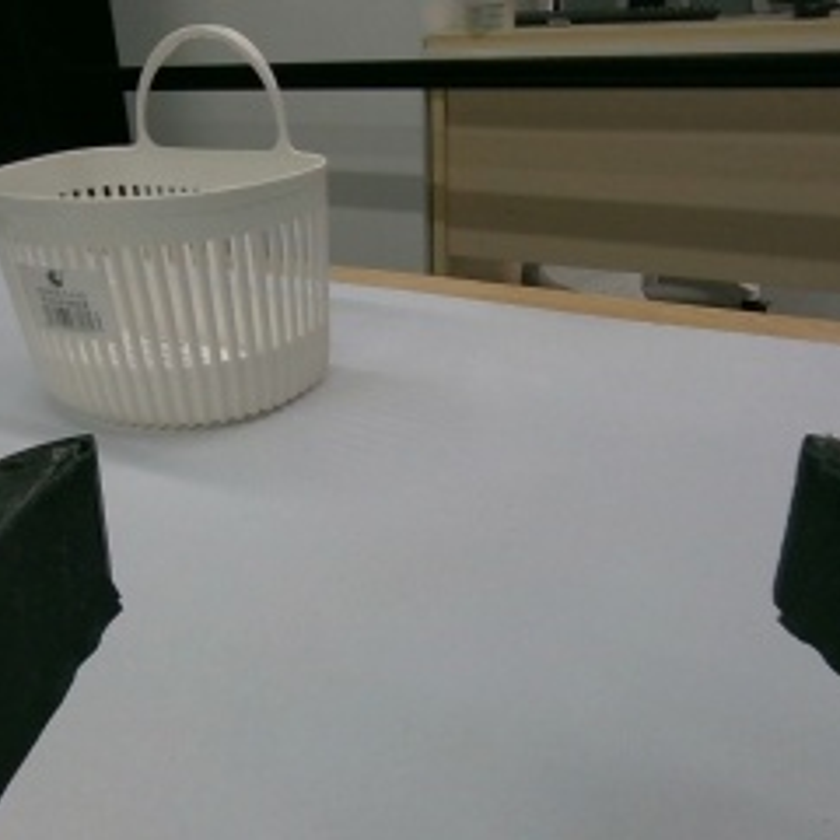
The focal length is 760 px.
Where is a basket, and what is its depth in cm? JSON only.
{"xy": [162, 288], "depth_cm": 29.6}
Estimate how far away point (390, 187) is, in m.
1.54
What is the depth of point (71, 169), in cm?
39.1
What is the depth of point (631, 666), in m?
0.20
